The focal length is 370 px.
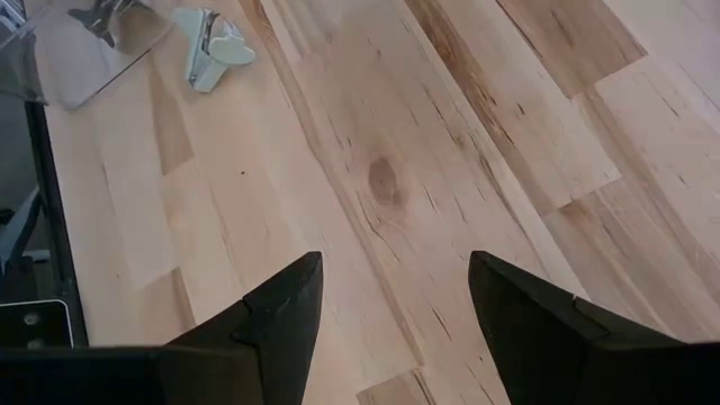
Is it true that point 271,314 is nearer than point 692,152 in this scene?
Yes

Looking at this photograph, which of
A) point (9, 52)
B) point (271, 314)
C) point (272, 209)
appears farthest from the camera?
point (9, 52)

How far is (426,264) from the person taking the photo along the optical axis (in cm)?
20.2

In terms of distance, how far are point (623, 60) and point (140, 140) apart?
0.329 metres

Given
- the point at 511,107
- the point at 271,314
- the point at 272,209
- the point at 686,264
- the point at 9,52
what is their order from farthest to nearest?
the point at 9,52 > the point at 272,209 > the point at 511,107 > the point at 686,264 > the point at 271,314

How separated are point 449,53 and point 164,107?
218 mm

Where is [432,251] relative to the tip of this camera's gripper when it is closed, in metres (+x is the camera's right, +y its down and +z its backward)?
(0.026, 0.009, -0.094)

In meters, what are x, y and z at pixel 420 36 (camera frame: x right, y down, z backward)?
(0.033, -0.104, -0.228)

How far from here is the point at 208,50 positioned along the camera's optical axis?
0.253 metres

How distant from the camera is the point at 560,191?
0.189 metres

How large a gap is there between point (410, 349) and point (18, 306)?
0.848 ft

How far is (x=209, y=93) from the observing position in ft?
0.895

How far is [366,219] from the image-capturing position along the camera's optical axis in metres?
0.218

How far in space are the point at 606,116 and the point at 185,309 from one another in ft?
0.917

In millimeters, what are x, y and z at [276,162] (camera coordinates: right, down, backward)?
(-61, -27, -244)

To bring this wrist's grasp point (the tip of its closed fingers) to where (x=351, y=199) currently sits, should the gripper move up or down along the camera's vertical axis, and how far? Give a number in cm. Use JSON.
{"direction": "up", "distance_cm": 2.0}

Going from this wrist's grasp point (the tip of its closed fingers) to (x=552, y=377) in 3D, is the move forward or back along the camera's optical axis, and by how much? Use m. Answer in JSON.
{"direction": "back", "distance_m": 0.041}

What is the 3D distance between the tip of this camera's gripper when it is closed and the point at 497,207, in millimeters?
107

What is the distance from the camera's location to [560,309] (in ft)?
0.228

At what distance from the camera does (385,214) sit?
21.5 centimetres

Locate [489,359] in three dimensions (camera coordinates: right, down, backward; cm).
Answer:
(6.3, 8.0, -18.5)

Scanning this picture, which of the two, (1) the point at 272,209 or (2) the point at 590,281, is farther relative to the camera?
(1) the point at 272,209

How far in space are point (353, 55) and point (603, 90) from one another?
14.7cm

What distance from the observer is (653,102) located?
0.182 metres

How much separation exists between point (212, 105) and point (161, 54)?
76 mm

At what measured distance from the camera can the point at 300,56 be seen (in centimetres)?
25.3

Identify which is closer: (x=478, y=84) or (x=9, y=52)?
(x=478, y=84)
